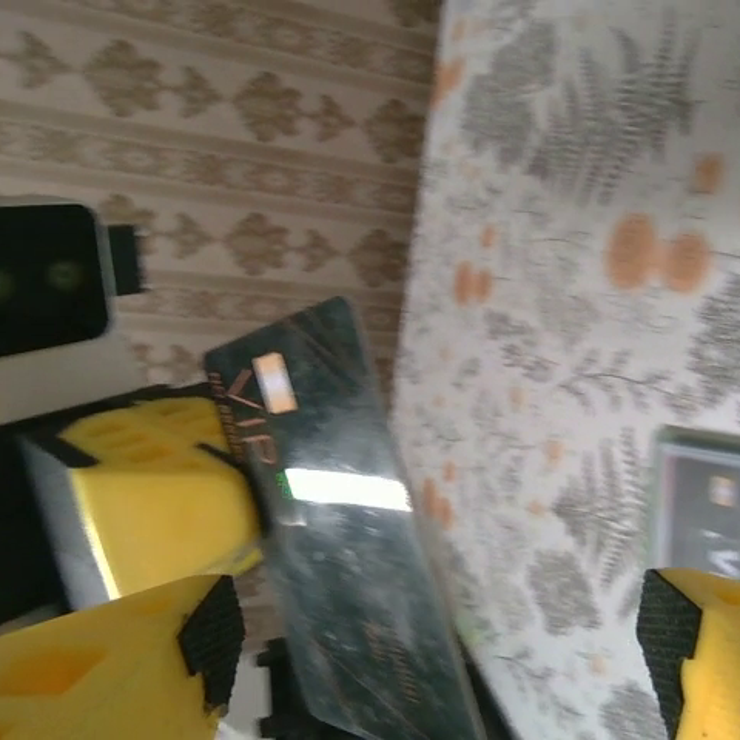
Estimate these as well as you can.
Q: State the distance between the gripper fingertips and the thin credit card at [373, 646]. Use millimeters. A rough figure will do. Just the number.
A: 29
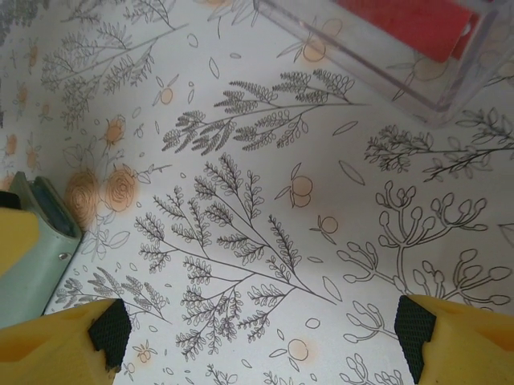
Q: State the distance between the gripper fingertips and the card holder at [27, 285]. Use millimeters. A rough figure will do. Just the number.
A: 198
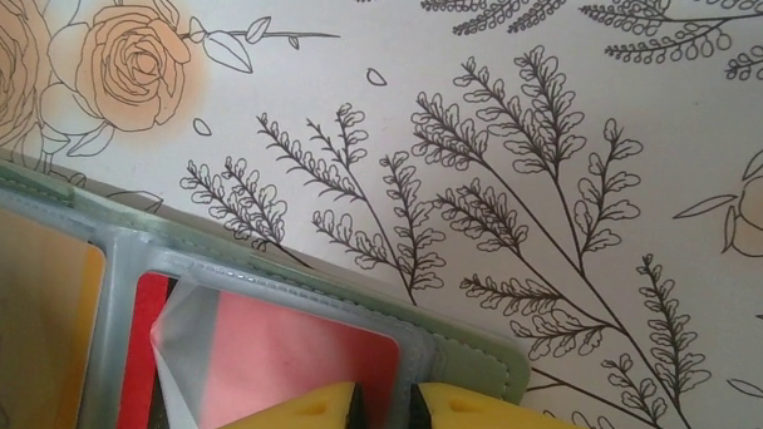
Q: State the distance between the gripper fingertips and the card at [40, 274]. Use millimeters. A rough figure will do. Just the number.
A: 80
